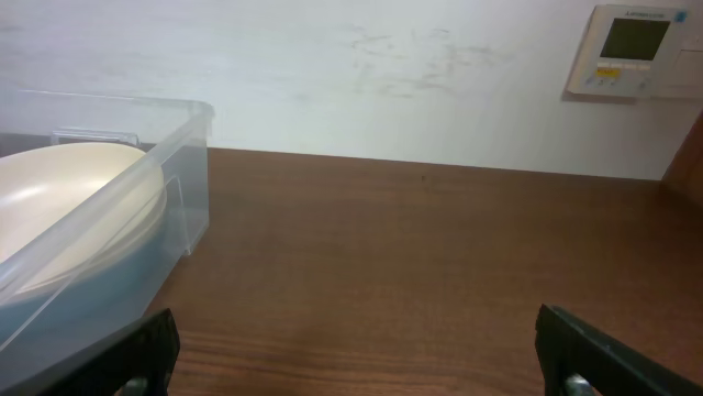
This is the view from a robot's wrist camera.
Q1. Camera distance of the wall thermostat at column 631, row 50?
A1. around 0.505 m

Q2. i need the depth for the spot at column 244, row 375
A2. around 0.263 m

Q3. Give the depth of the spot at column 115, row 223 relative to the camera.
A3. around 0.238 m

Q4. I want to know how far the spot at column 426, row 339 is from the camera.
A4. around 0.302 m

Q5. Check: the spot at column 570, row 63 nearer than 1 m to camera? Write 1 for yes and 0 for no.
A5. 1

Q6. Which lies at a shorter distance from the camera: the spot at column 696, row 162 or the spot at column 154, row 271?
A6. the spot at column 154, row 271

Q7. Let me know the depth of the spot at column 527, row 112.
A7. around 0.568 m

